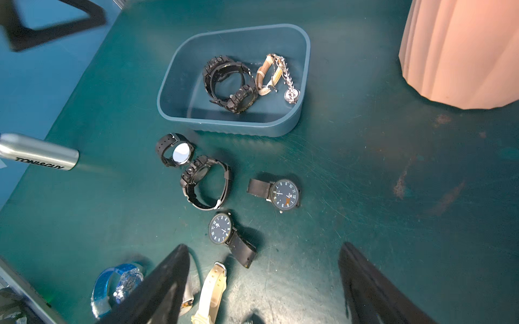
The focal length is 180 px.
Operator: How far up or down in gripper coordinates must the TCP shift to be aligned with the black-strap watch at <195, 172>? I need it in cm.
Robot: Down 5.3 cm.
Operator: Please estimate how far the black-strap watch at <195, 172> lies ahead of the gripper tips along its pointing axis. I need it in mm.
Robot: 165 mm.
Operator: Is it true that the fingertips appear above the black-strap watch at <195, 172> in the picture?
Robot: No.
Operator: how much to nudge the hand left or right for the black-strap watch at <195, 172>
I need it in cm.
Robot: Left 9.5 cm.
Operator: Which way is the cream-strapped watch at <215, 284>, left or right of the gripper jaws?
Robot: Left.
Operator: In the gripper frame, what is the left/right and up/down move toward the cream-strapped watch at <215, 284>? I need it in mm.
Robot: Left 55 mm, down 146 mm.
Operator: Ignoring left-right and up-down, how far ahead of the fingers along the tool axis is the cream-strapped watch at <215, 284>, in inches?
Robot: 2.8 in.
